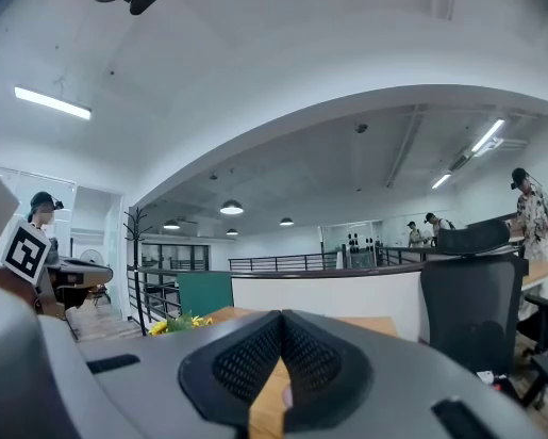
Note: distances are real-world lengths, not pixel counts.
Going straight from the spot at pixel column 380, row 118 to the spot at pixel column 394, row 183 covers 2.8 m.
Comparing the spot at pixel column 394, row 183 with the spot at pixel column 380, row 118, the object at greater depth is the spot at pixel column 394, row 183.
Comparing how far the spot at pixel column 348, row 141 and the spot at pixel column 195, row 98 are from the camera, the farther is the spot at pixel column 348, row 141.
